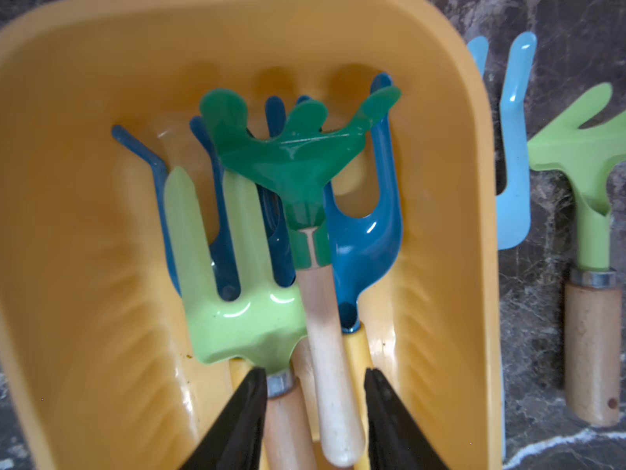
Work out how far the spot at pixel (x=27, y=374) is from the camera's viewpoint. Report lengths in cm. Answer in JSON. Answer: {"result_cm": 9.0}
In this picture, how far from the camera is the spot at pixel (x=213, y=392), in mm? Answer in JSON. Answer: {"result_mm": 151}
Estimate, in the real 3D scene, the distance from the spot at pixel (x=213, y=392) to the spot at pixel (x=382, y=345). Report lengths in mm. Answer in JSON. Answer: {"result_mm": 101}
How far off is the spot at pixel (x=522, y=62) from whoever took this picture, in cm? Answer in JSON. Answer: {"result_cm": 12.8}
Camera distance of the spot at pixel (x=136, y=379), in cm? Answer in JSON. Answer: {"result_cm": 13.4}
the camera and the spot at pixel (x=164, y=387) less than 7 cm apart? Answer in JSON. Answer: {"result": false}
